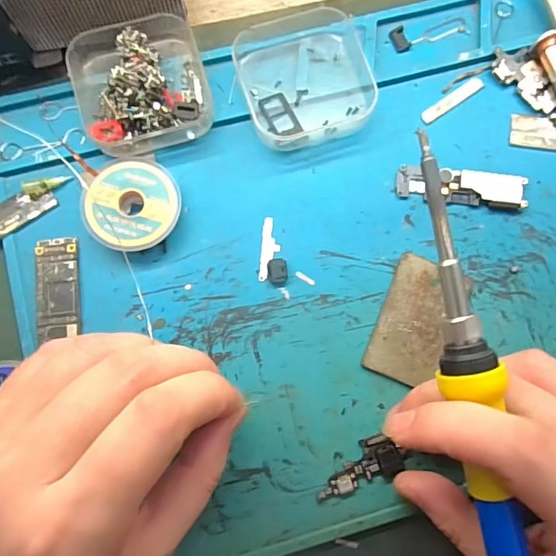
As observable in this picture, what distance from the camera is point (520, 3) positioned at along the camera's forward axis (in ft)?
0.841

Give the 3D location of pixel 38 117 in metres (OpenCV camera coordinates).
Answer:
(-0.123, -0.082, 0.249)

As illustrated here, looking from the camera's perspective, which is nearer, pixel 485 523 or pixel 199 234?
pixel 485 523

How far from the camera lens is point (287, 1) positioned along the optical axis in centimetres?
26.8

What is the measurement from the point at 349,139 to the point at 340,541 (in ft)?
0.637

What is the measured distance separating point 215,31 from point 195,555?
0.264 metres

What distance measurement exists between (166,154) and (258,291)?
84mm

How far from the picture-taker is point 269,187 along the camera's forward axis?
23.7 cm

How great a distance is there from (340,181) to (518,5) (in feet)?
0.468

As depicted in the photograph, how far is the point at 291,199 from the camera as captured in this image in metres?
0.235

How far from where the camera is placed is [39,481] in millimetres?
129

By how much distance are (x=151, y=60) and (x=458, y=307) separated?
0.189 meters

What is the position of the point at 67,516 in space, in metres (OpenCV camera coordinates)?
(-0.057, 0.065, 0.122)

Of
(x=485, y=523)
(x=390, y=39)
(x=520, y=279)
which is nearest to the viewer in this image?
(x=485, y=523)

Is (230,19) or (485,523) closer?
(485,523)

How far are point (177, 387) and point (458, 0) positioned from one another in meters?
0.256

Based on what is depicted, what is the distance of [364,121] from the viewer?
0.239 meters

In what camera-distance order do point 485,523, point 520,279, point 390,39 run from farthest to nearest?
point 390,39 > point 520,279 > point 485,523

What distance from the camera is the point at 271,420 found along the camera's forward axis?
0.211m

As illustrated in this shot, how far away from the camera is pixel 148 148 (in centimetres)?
23.6

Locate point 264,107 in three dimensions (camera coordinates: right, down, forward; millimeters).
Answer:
(-6, -86, 241)

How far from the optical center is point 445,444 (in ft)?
0.461
